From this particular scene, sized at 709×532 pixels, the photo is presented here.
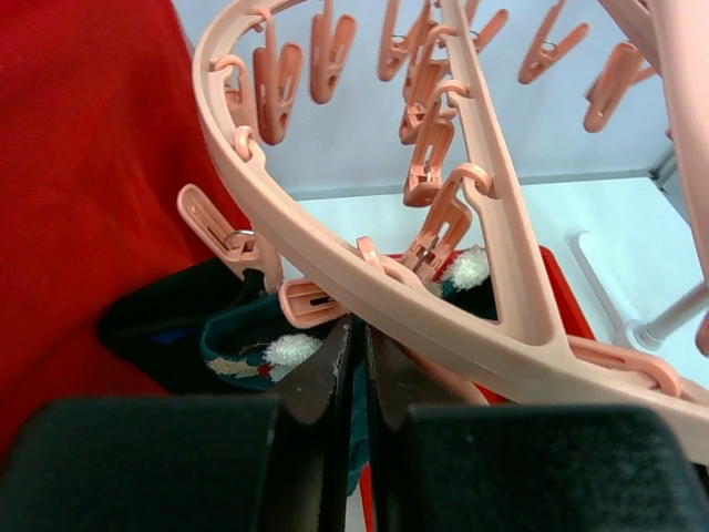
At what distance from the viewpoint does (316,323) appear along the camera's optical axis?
0.137 metres

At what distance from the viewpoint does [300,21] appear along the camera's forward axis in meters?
0.505

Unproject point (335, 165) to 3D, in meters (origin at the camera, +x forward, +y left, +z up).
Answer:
(0.678, 0.040, 0.159)

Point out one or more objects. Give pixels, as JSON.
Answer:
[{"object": "peg", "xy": [322, 303]}, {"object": "teal sock", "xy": [249, 355]}]

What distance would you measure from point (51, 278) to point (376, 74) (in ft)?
1.679

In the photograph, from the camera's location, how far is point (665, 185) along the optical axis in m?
0.837

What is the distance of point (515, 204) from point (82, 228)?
156 millimetres

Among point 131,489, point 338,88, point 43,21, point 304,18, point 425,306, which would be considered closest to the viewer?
point 131,489

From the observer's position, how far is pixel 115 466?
31 millimetres

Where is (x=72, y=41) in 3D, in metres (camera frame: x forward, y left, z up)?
(0.161, 0.108, 0.085)

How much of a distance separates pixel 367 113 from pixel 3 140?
1.729 feet

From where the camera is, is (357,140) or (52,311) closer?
(52,311)

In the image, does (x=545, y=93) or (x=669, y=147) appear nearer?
(x=545, y=93)

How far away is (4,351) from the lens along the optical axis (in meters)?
0.137

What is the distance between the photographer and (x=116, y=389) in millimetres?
193

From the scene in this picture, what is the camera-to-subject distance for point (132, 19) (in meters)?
0.193

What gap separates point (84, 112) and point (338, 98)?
1.510ft

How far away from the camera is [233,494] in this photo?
1.32 inches
